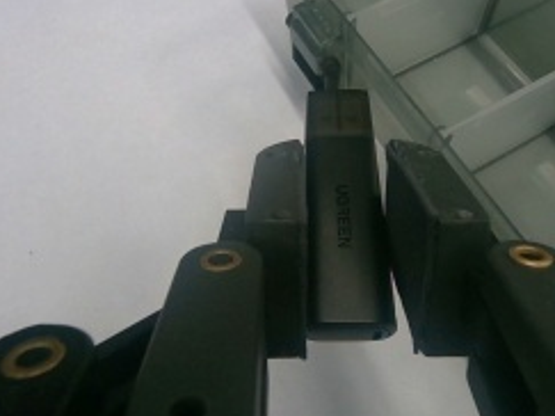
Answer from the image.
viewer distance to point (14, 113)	20.1 centimeters
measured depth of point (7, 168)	19.1 centimeters
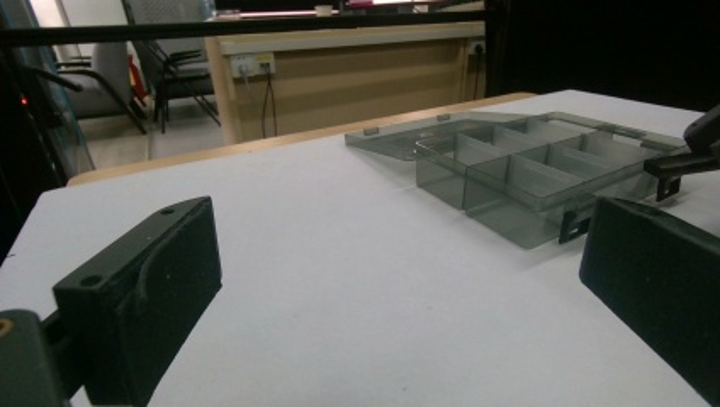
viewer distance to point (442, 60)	173.5 centimeters
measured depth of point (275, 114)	160.6 centimeters
